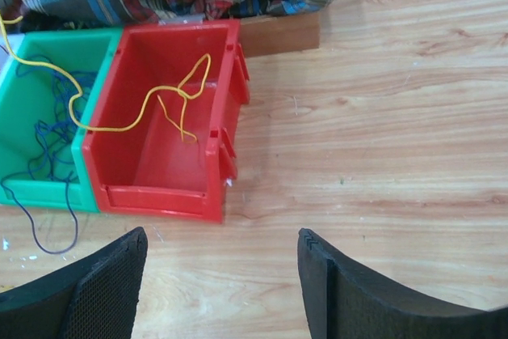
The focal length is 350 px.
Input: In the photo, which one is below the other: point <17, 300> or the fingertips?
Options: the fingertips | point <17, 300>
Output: point <17, 300>
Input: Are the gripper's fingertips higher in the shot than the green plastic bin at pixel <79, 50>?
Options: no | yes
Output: no
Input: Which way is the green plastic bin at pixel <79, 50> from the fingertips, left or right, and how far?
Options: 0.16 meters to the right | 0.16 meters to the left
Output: 0.16 meters to the left
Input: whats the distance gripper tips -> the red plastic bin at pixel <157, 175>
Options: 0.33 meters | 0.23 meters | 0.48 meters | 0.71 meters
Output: 0.23 meters
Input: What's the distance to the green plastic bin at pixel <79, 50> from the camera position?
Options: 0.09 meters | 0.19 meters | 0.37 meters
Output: 0.37 meters
